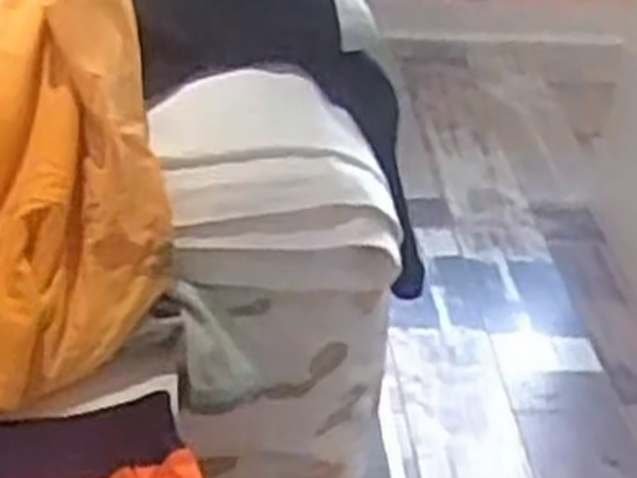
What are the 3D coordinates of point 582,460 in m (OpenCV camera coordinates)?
(0.420, 0.353, 1.916)

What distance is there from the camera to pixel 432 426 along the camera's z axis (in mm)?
1903

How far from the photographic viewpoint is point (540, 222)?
8.414ft

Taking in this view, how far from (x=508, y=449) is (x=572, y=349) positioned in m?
0.31

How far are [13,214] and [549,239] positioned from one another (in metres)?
1.91

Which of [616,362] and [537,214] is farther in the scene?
[537,214]

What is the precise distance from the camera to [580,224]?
2.58 meters

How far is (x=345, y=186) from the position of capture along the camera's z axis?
0.80m

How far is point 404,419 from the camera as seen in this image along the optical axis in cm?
191.3

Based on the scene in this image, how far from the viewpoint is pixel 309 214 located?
78.8 cm

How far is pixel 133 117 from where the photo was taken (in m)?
0.77

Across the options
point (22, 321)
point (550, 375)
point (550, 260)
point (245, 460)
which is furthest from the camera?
point (550, 260)

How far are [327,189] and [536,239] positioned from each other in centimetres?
176.0

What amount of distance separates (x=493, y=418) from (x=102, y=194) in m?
1.32

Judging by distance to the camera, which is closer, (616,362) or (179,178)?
(179,178)

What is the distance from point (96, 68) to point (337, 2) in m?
0.21

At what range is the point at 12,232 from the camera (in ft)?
2.37

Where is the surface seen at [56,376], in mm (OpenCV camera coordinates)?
(-163, 86, 722)

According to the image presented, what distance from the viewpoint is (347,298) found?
832 mm

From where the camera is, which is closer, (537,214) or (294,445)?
(294,445)

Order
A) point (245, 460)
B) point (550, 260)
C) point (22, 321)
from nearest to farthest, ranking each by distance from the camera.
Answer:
point (22, 321), point (245, 460), point (550, 260)

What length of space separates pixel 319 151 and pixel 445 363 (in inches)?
50.69

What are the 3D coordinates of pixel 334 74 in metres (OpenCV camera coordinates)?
(0.012, -0.122, 0.864)
